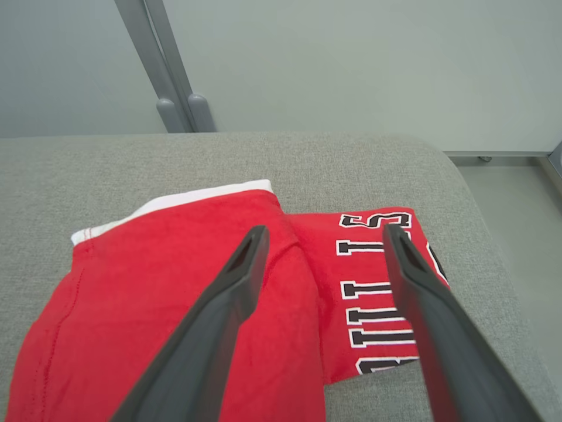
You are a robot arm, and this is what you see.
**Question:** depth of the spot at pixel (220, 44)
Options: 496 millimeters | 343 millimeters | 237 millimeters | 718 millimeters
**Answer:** 496 millimeters

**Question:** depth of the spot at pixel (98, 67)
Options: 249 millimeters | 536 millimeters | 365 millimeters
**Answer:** 536 millimeters

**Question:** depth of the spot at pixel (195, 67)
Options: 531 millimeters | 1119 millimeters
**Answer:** 531 millimeters

